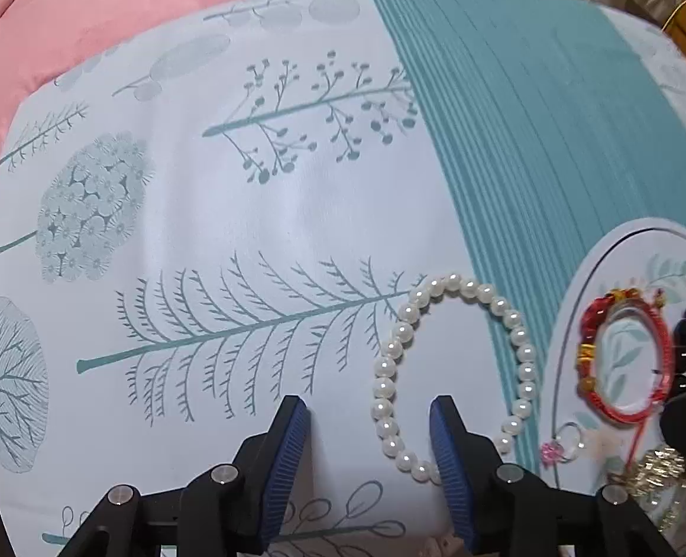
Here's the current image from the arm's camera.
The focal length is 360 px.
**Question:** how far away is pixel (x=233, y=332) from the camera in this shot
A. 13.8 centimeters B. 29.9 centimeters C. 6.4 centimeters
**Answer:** A.

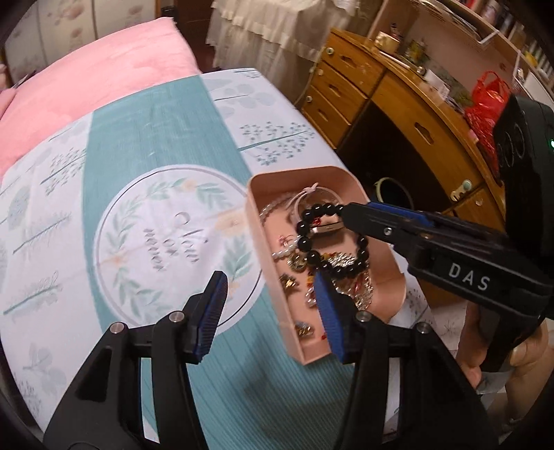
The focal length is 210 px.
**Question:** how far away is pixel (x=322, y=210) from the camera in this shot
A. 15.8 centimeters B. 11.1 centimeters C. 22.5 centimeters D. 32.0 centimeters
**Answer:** C.

